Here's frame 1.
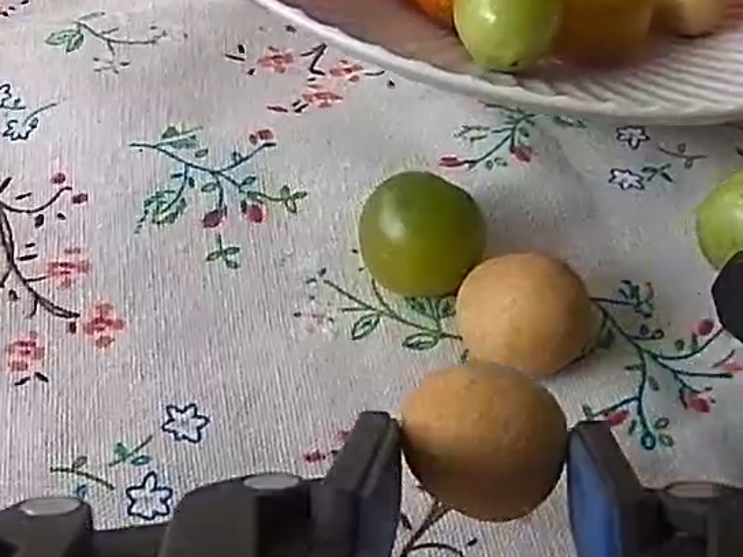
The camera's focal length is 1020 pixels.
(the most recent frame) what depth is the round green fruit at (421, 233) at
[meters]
~0.213m
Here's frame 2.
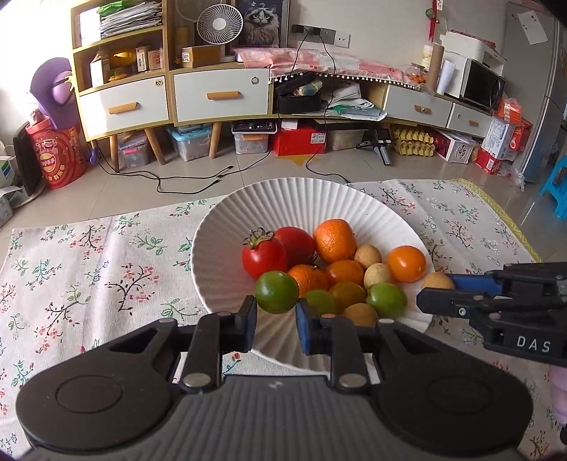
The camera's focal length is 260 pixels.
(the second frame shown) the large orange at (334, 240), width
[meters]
~0.036m
